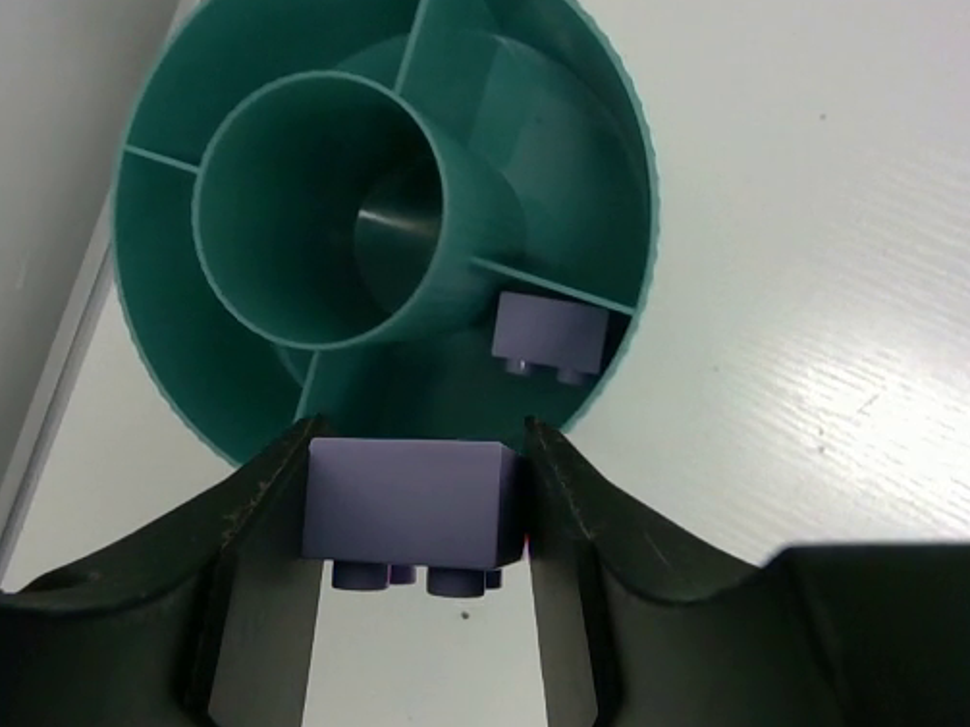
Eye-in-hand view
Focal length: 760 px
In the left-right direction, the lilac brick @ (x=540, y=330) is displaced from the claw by 0.030 m right.
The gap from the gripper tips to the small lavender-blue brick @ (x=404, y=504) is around 0.036 m.
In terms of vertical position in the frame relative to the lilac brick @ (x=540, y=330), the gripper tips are further down.
